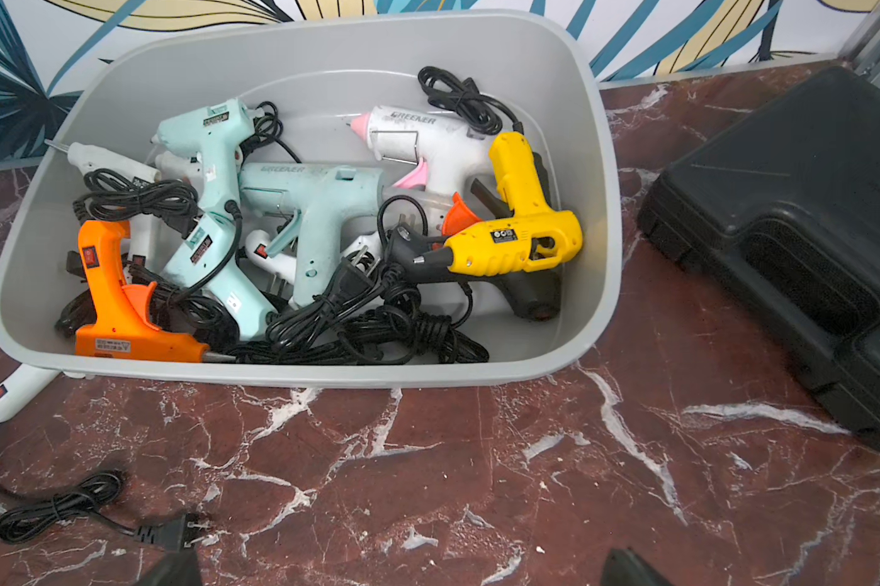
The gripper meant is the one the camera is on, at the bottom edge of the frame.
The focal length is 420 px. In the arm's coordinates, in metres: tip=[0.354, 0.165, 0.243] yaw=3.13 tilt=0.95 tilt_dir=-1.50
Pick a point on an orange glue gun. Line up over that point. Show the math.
Orange glue gun: at (124, 336)
Spot straight below the gripper: (438, 570)
Gap right in the image ≈ -0.237 m
Gap up in the image ≈ 0.151 m
Image right, in the arm's axes = (cos(yaw), sin(yaw)) = (cos(3.13), sin(3.13)) = (-1.000, 0.012)
Image up, in the arm's axes = (-sin(yaw), cos(yaw)) = (-0.012, -1.000)
Move = gap right · image right + gap up · image up = -0.237 · (-1.000, 0.012) + 0.151 · (-0.012, -1.000) = (0.235, -0.154) m
New position = tip + move = (0.354, 0.165) + (0.235, -0.154) = (0.589, 0.011) m
Length of the move = √(0.235² + (-0.154)²) = 0.281 m
Lined up already (within 0.02 m)? 0.281 ≥ 0.02, so no
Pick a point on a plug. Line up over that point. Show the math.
Plug: at (175, 535)
Spot straight below the gripper: (438, 570)
Gap right in the image ≈ -0.190 m
Gap up in the image ≈ 0.021 m
Image right, in the arm's axes = (cos(yaw), sin(yaw)) = (cos(3.13), sin(3.13)) = (-1.000, 0.012)
Image up, in the arm's axes = (-sin(yaw), cos(yaw)) = (-0.012, -1.000)
Move = gap right · image right + gap up · image up = -0.190 · (-1.000, 0.012) + 0.021 · (-0.012, -1.000) = (0.190, -0.023) m
New position = tip + move = (0.354, 0.165) + (0.190, -0.023) = (0.544, 0.142) m
Length of the move = √(0.190² + (-0.023)²) = 0.191 m
Lined up already (within 0.02 m)? 0.191 ≥ 0.02, so no
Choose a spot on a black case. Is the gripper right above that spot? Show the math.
Black case: at (842, 213)
Spot straight below the gripper: (438, 570)
Gap right in the image ≈ 0.289 m
Gap up in the image ≈ 0.205 m
Image right, in the arm's axes = (cos(yaw), sin(yaw)) = (cos(3.13), sin(3.13)) = (-1.000, 0.012)
Image up, in the arm's axes = (-sin(yaw), cos(yaw)) = (-0.012, -1.000)
Move = gap right · image right + gap up · image up = 0.289 · (-1.000, 0.012) + 0.205 · (-0.012, -1.000) = (-0.291, -0.202) m
New position = tip + move = (0.354, 0.165) + (-0.291, -0.202) = (0.063, -0.037) m
Length of the move = √((-0.291)² + (-0.202)²) = 0.354 m
Lined up (within 0.02 m)? 0.354 ≥ 0.02, so no
